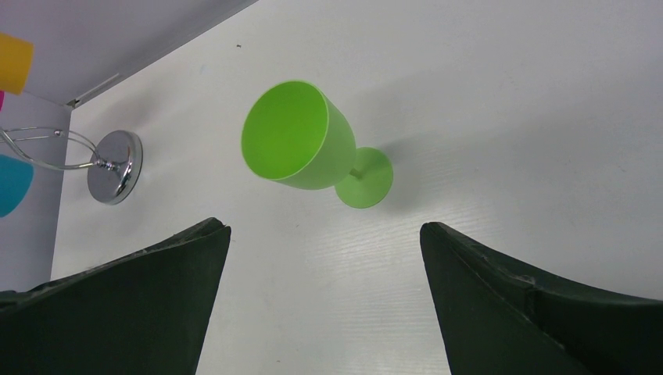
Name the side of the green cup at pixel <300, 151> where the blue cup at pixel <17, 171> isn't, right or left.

right

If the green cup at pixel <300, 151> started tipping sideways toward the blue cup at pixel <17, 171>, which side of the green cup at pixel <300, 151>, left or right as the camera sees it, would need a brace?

left

